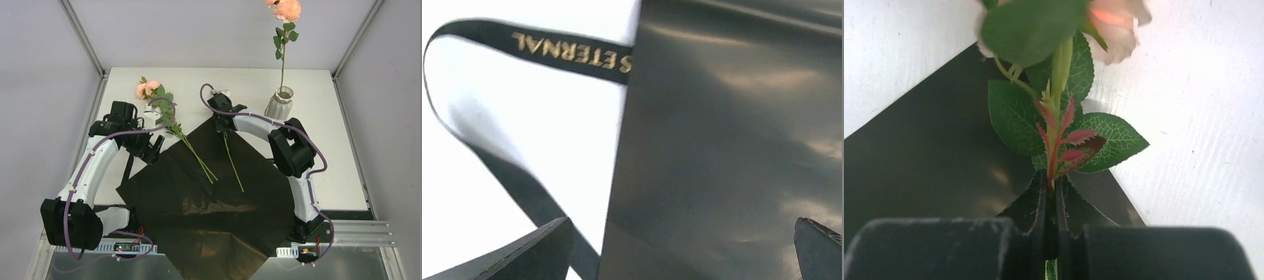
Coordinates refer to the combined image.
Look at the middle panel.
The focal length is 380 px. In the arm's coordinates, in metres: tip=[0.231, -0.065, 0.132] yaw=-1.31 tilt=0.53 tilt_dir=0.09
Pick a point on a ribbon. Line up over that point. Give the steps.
Ribbon: at (571, 42)
Where the gripper would land: (667, 145)
Offset right in the picture ≈ -0.058 m
Offset up in the picture ≈ 0.068 m
Picture right, in the arm's axes = (cos(yaw), sin(yaw)) = (cos(-1.31), sin(-1.31)) = (0.258, -0.966)
Picture up, in the arm's axes = (-sin(yaw), cos(yaw)) = (0.966, 0.258)
Move = offset right × picture right + offset up × picture up = -0.058 × (0.258, -0.966) + 0.068 × (0.966, 0.258) = (0.051, 0.074) m
Goal = tip + move = (0.231, -0.065) + (0.051, 0.074) = (0.282, 0.009) m
Distance to move = √(0.051² + 0.074²) = 0.090 m
Lined up already (within 0.02 m)? 0.090 ≥ 0.02, so no
